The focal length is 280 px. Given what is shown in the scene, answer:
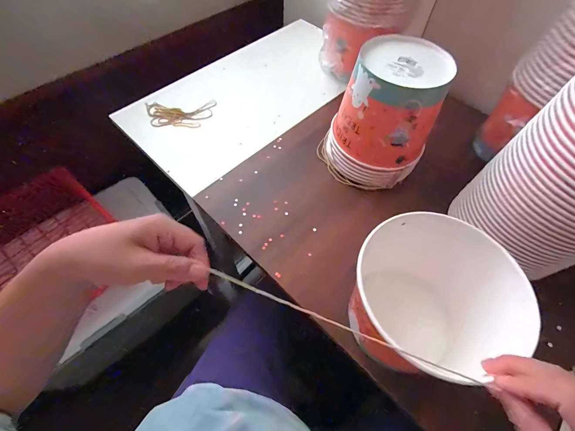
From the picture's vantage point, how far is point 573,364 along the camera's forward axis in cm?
36.1

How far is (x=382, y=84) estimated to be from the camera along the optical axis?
36.8 centimetres

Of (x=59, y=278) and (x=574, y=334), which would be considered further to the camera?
(x=574, y=334)

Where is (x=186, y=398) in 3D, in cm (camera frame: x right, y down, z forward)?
(-16.6, 30.2, 46.4)

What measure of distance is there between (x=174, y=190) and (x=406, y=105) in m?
0.483

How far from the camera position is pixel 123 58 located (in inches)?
30.56

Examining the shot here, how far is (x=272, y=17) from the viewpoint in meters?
1.061

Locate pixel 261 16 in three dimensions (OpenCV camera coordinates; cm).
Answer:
(-9.6, -73.4, 103.8)

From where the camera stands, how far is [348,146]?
1.511 feet

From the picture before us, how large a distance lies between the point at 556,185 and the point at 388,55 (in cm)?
26.8

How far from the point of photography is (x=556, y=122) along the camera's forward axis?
31.0 centimetres

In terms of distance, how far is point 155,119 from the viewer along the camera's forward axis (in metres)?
0.573

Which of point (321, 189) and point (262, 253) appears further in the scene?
point (321, 189)

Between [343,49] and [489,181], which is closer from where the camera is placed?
[489,181]

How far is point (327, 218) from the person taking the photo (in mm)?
466

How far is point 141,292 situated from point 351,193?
649 mm

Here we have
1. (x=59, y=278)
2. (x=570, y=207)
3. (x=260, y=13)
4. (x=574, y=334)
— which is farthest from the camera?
(x=260, y=13)

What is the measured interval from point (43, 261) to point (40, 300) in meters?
0.062

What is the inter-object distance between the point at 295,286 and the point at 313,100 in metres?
0.414

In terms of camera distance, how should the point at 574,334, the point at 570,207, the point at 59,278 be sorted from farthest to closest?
the point at 574,334 → the point at 570,207 → the point at 59,278

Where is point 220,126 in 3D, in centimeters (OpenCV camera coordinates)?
(-13.6, -18.2, 57.0)

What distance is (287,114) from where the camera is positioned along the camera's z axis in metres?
0.593

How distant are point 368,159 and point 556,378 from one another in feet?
1.098
